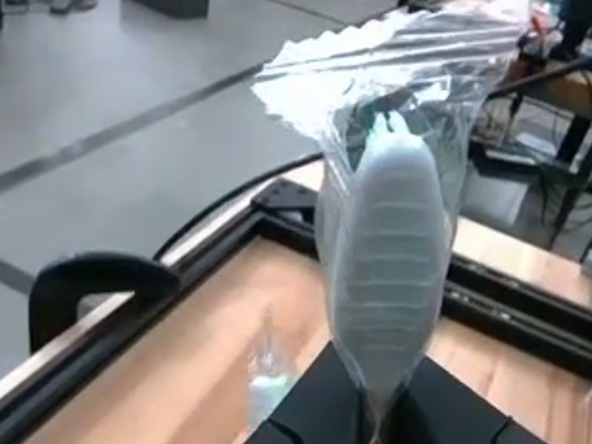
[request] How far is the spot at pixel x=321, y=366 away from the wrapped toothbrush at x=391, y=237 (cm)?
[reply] about 2.4 centimeters
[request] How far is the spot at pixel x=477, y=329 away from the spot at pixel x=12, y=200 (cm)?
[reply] about 170.0 centimeters
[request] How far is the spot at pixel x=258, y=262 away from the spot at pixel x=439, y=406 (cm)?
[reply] about 46.1 centimeters
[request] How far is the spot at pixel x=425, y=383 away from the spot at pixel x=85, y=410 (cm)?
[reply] about 32.8 centimeters
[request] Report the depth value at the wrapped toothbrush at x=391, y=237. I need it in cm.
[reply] about 8.2 centimeters
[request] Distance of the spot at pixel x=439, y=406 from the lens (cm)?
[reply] about 7.7 centimeters
